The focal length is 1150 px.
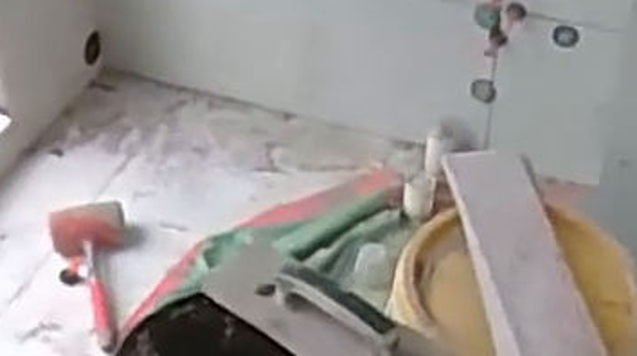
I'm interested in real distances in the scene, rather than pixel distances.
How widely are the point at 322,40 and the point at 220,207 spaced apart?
0.37 metres

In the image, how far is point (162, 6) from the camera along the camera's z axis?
2.25 m

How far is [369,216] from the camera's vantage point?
6.617 feet

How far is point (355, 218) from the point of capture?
6.688 feet

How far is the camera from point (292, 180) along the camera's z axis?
6.995 ft

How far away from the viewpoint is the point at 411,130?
7.141 feet

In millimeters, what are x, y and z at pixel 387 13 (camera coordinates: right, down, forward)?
(124, -296, 2073)

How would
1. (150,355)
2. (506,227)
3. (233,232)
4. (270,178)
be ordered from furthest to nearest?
(270,178)
(233,232)
(506,227)
(150,355)

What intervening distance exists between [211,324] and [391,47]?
2.923 feet

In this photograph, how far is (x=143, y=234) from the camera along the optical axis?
2005 millimetres

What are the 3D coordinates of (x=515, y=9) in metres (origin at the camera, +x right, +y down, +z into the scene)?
(0.332, -0.284, 1.960)

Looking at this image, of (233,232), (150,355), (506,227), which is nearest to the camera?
(150,355)

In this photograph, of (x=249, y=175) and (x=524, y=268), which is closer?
(x=524, y=268)

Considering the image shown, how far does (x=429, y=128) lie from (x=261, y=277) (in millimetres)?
872

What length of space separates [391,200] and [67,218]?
568 millimetres

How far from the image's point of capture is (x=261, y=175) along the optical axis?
84.33 inches

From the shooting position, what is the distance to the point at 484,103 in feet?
6.84

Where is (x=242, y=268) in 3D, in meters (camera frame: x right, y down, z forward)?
(-0.093, 0.111, 1.402)

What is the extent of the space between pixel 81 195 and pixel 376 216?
540mm

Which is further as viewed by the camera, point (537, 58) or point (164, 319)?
point (537, 58)

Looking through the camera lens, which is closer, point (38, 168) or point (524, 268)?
point (524, 268)

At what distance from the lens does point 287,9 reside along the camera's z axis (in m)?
2.16

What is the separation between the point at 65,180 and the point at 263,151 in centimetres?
37.6
